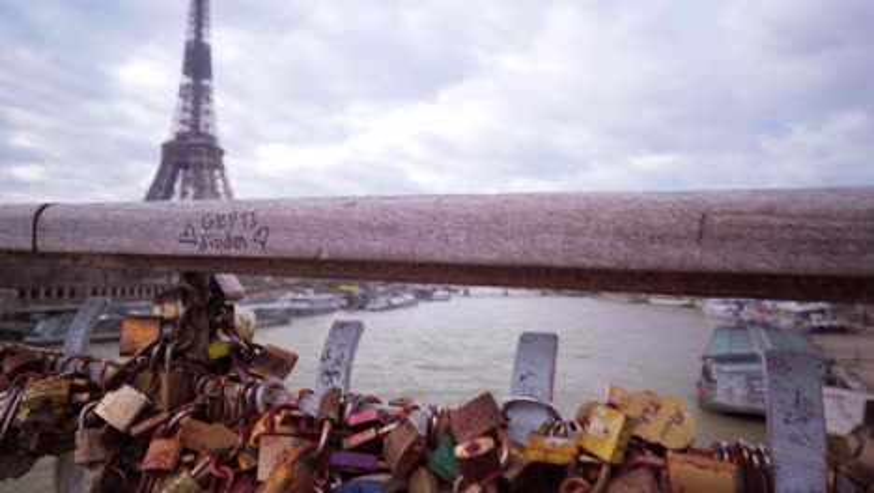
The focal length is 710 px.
Question: How about the gold padlock at pixel (604, 432), does it exceed 0.03 m across? Reply YES or NO.
Answer: YES

Question: Let me know the depth of the gold padlock at pixel (604, 432). [meters] Leave out the unit.
Answer: 0.584

